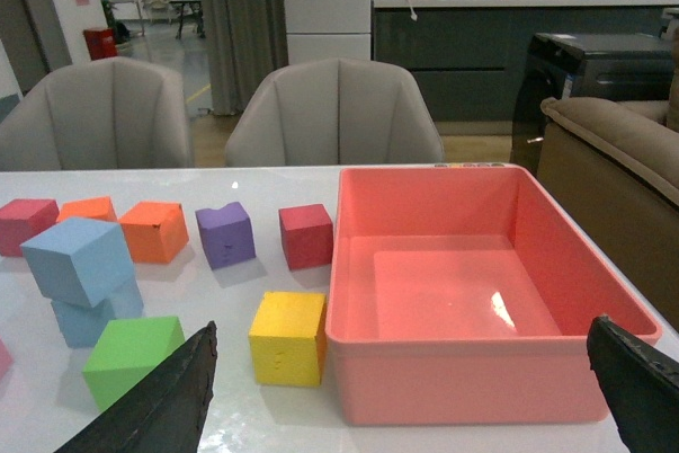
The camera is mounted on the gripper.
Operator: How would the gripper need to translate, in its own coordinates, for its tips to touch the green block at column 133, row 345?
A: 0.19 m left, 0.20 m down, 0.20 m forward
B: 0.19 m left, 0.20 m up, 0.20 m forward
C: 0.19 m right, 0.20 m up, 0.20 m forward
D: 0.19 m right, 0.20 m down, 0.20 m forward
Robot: A
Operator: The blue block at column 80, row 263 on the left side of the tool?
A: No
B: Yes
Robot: B
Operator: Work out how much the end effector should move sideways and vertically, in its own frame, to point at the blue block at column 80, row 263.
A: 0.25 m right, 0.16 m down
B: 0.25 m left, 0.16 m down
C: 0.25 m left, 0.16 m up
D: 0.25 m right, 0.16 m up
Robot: B
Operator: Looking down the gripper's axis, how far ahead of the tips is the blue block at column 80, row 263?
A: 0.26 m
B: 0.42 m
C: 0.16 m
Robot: A
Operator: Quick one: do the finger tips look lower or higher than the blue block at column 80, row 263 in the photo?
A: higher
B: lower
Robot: B
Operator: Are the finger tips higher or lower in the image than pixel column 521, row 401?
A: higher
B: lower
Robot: A
